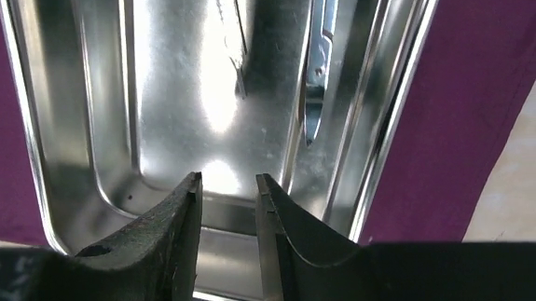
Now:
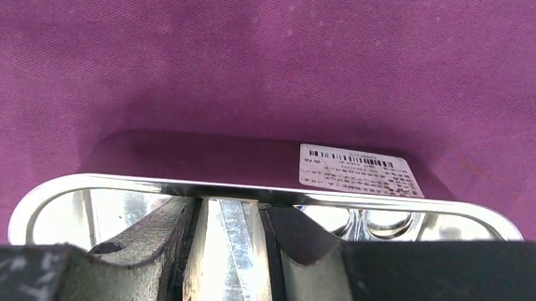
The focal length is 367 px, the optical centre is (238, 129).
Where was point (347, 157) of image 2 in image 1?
out of view
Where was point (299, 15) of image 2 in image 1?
out of view
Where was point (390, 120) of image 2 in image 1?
out of view
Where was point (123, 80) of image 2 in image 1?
out of view
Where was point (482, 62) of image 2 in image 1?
out of view
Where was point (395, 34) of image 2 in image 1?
out of view
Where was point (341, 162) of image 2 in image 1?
out of view
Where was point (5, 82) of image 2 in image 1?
out of view
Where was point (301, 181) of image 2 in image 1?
out of view
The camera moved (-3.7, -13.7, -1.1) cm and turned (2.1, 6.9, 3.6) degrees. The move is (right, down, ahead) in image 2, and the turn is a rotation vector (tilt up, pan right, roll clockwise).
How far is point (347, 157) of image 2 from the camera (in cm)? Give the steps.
Match in image 1: out of view, so can't triangulate
Estimated depth ≈ 13.1 cm
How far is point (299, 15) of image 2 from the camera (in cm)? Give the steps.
Match in image 1: out of view, so can't triangulate
Estimated depth ≈ 12.1 cm
